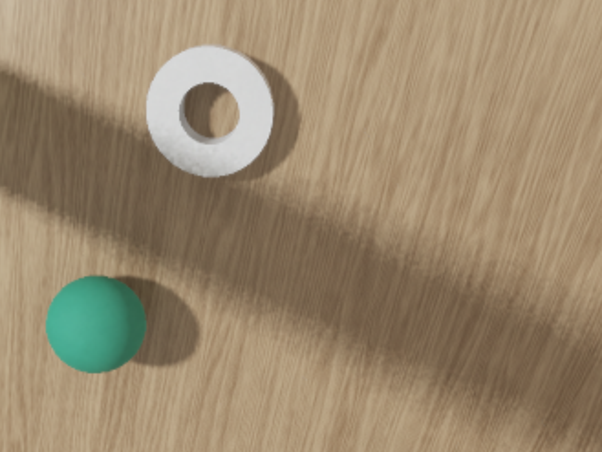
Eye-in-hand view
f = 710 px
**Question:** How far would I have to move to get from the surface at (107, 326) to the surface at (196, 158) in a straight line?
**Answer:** Approximately 103 millimetres

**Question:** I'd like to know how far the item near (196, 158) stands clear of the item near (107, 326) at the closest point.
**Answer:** Approximately 75 millimetres

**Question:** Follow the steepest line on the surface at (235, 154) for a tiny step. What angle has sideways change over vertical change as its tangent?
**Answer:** Approximately 90 degrees

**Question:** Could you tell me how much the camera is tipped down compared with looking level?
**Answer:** Approximately 73 degrees

